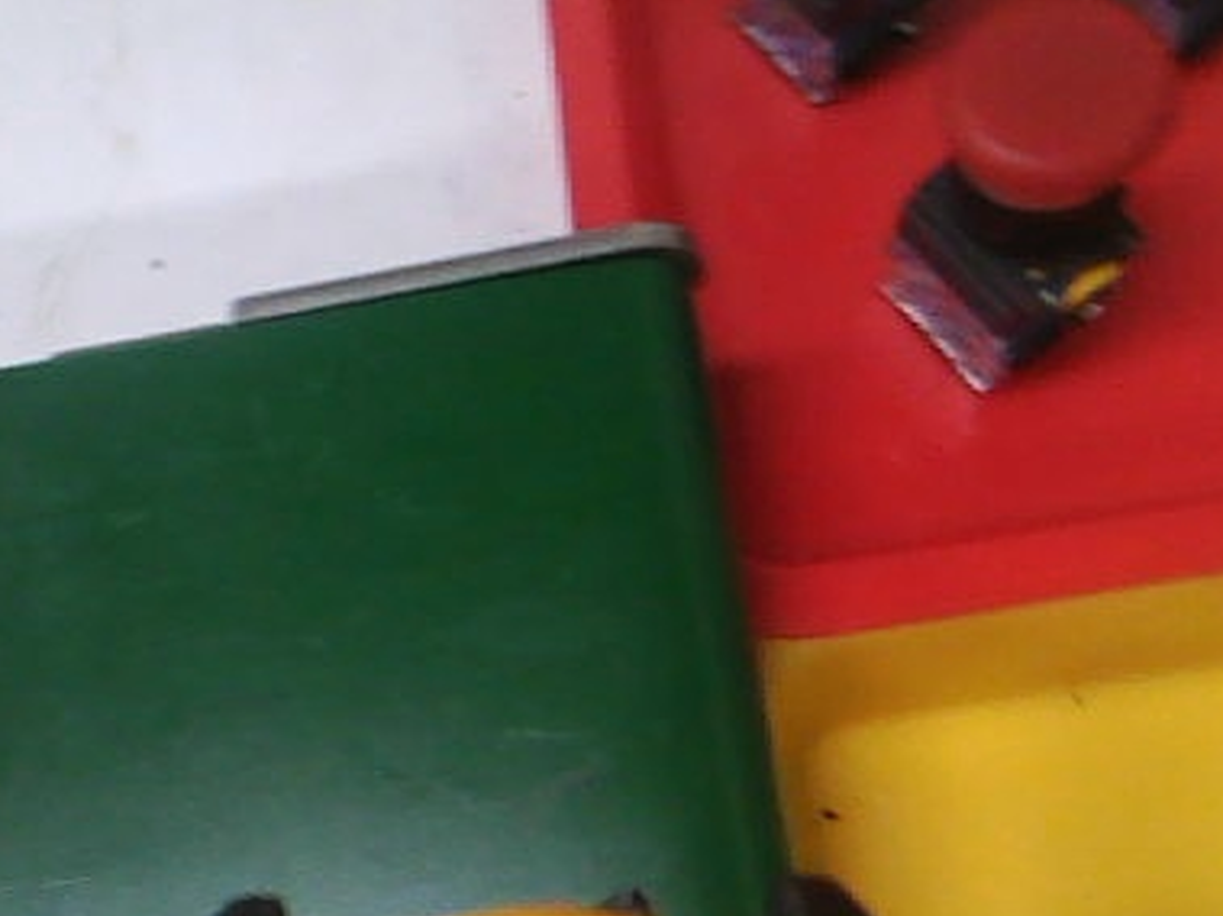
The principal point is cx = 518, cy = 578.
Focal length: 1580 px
Question: What is the camera-relative position of the red button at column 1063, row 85, in inches, with the axes x right, y down, z forward?
Answer: (3.5, -3.2, 10.2)

